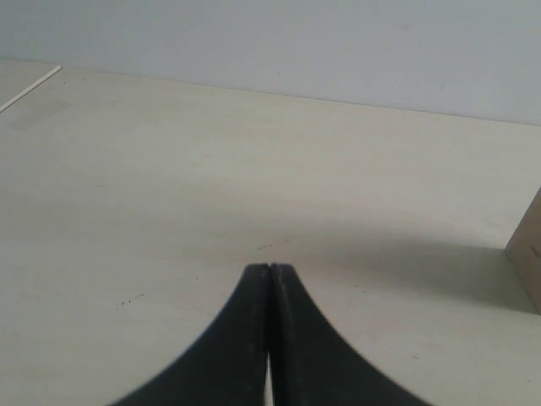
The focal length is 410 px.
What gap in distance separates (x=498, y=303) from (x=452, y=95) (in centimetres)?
37.5

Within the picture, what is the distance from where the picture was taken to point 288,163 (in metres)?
0.497

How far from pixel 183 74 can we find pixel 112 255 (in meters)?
0.376

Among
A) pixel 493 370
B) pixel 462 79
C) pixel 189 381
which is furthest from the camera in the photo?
pixel 462 79

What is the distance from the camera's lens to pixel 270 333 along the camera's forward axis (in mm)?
98

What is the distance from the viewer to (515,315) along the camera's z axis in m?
0.344

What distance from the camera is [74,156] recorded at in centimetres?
46.5

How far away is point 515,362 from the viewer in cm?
30.8

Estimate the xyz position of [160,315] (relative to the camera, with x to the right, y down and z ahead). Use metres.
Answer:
(-0.080, 0.097, 0.310)

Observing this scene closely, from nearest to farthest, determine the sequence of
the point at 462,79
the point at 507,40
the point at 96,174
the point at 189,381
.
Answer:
the point at 189,381 < the point at 96,174 < the point at 507,40 < the point at 462,79

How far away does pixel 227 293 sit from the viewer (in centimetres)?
33.2

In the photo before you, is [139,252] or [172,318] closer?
[172,318]

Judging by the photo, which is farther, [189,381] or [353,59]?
[353,59]

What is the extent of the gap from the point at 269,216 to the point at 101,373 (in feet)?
0.660

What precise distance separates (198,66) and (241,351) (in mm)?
612

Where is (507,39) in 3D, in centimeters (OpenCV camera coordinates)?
(32.7, -19.8, 57.7)

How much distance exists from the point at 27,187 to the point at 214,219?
7.39 inches

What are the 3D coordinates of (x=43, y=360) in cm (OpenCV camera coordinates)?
(-14.7, 11.5, 27.4)

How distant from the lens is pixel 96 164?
0.457 meters

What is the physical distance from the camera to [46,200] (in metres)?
0.401

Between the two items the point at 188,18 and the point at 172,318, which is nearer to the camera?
the point at 172,318

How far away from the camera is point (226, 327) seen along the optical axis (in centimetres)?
8.2

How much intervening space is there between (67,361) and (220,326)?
0.807 feet
